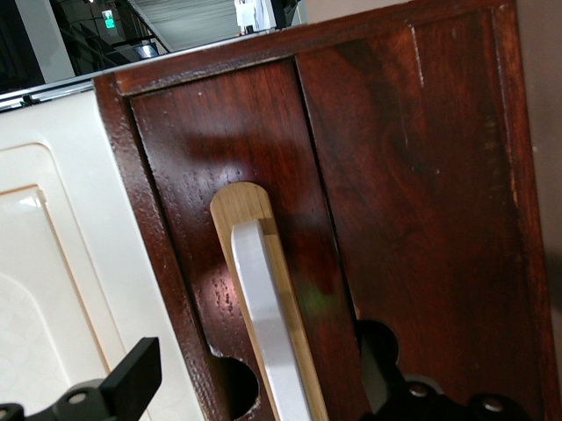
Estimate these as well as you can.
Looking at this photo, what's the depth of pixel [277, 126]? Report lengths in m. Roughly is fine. ~0.16 m
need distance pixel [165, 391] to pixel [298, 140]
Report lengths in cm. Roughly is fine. ~15 cm
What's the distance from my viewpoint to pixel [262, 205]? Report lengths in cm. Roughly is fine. ~17 cm
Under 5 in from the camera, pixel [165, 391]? No
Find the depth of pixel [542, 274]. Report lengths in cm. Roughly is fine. ~19 cm
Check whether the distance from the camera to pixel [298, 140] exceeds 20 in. No
